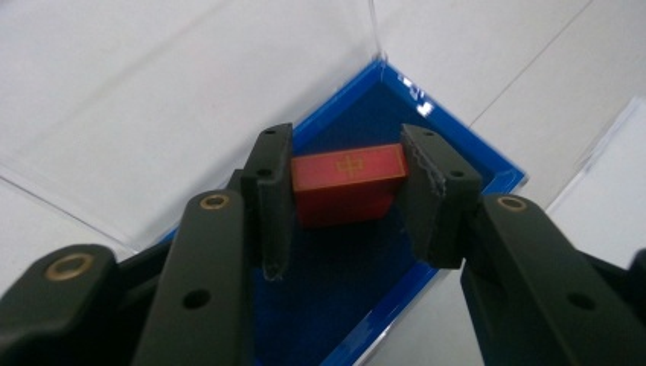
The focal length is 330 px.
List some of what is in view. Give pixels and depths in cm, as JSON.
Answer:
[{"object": "blue-lined box", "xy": [457, 138], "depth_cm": 14.2}, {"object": "small red block", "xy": [346, 183], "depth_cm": 9.9}]

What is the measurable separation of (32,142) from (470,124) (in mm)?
217

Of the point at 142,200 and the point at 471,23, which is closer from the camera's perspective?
the point at 142,200

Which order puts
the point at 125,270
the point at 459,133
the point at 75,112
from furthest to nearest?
the point at 75,112 → the point at 459,133 → the point at 125,270

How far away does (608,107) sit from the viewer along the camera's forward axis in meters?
0.161

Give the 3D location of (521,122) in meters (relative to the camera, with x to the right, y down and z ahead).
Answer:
(0.097, -0.029, 0.160)

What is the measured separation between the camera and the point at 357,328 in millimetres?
119

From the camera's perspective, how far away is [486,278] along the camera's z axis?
76 mm

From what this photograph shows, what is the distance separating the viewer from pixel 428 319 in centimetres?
13.2

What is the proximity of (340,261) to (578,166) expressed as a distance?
12.0 cm

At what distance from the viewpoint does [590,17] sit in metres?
0.179

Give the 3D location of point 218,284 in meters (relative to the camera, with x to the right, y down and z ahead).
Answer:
(-0.017, 0.017, 0.055)

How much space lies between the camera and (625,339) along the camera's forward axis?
47mm

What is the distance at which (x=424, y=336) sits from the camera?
0.130 m

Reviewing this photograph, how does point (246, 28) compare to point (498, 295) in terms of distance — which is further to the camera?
point (246, 28)

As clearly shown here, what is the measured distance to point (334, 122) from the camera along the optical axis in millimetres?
147

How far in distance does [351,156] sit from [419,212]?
0.027 metres

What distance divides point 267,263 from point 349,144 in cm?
7.2
